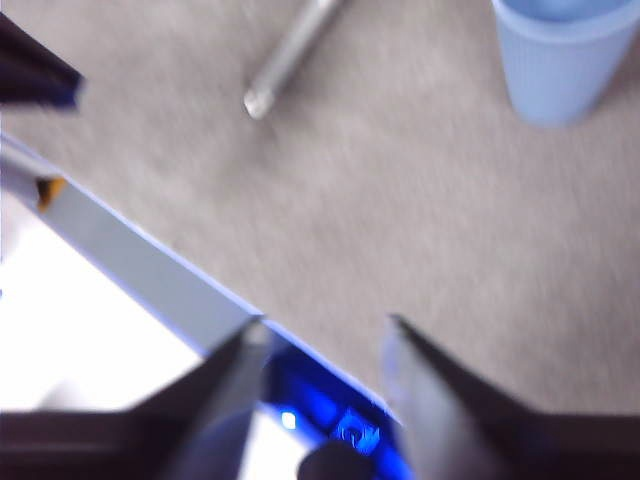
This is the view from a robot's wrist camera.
### If you measured from the camera, how much farther would the spot at (x=231, y=233) be than the spot at (x=612, y=186)? (Unit: millimetres)
Approximately 83 millimeters

### Is the spot at (x=434, y=160) more than 500 millimeters from where the picture was taken? (Y/N)
N

### Tell me how far into the scene the spot at (x=575, y=22) sits, measured from the camera. (Unit: millimetres)
Approximately 275 millimeters

### What's the camera depth reading for the spot at (x=323, y=355)? (Unit: millimetres)
Approximately 318 millimeters

### If I'm looking through this camera, how far away is the spot at (x=569, y=174)? (Unit: millimetres)
Approximately 304 millimeters

